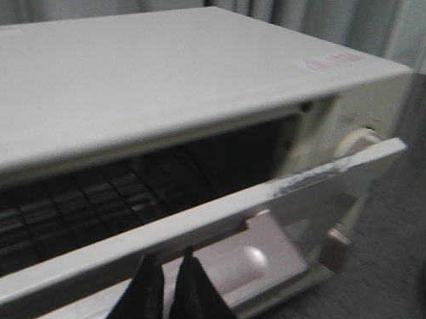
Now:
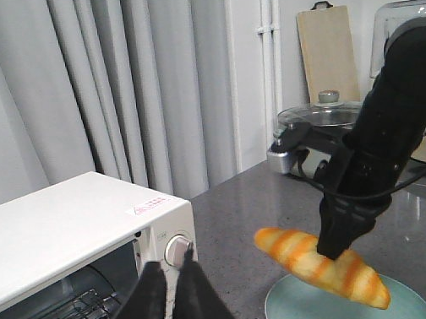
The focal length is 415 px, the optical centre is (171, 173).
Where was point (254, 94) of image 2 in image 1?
out of view
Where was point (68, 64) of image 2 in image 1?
out of view
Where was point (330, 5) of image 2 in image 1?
out of view
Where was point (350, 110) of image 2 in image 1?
out of view
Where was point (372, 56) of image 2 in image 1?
out of view
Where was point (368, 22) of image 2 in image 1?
out of view
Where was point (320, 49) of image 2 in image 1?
out of view
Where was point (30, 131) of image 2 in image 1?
out of view
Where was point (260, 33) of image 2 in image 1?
out of view
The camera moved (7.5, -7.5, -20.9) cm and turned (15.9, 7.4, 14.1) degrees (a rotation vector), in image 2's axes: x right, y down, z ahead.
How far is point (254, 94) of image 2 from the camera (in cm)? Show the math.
Match in image 1: out of view, so can't triangulate
Estimated depth: about 103.8 cm
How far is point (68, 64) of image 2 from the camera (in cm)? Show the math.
Match in image 1: out of view, so can't triangulate
Estimated depth: about 73.3 cm
